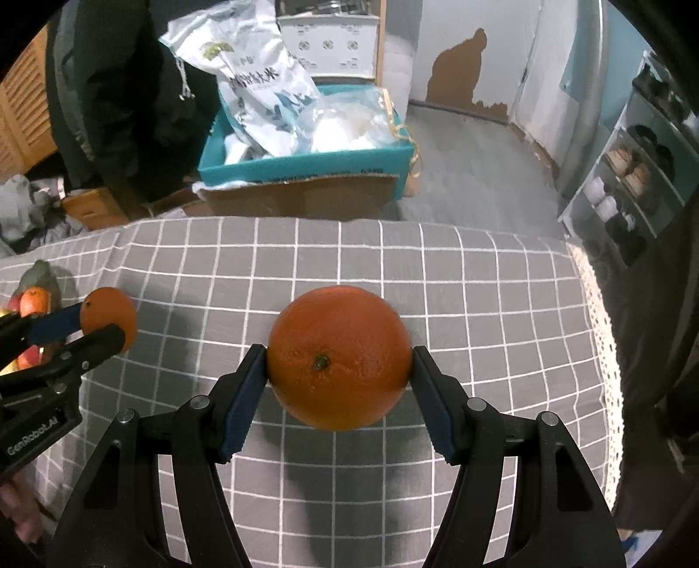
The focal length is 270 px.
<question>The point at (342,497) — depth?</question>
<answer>Roughly 16.0 cm from the viewpoint.</answer>
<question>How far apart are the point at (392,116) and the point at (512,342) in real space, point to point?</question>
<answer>It's about 33.2 cm.</answer>
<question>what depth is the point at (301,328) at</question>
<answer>The camera is 10.1 cm from the point at (301,328).</answer>
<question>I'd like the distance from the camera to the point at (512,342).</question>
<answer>About 21.8 cm.</answer>
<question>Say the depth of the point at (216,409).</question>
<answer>7.1 cm from the camera.</answer>
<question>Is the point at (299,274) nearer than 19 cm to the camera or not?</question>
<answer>no</answer>
